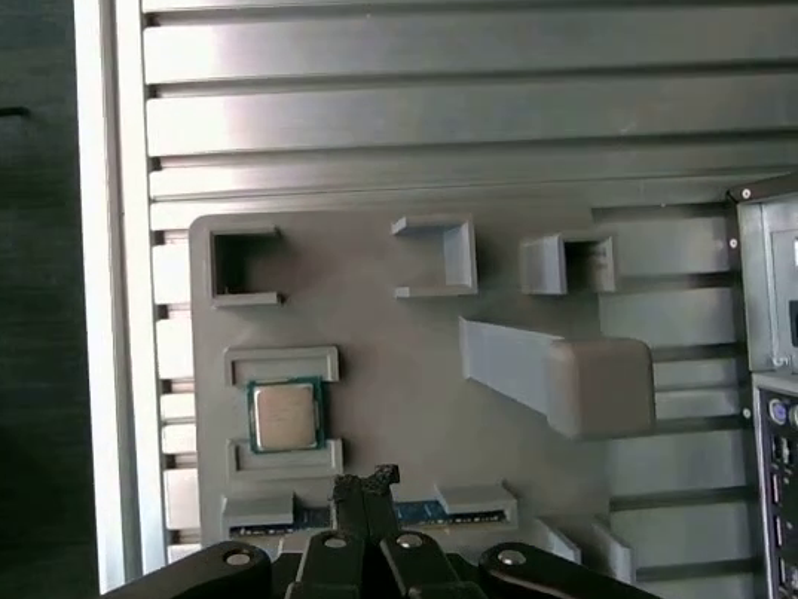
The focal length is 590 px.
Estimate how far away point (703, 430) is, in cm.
32.5
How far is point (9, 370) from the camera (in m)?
1.147
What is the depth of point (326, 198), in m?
0.322
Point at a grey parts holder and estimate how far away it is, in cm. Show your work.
Location: (589, 385)
Opposite edges: (550, 426), (561, 337)
Span in the image = sqrt((561 - 550)^2 + (426 - 337)^2) = 90 px
Physical span ≈ 2.8 cm
Depth = focal length * physical span / span in the image = 590 * 2.8 / 90 = 18.4 cm
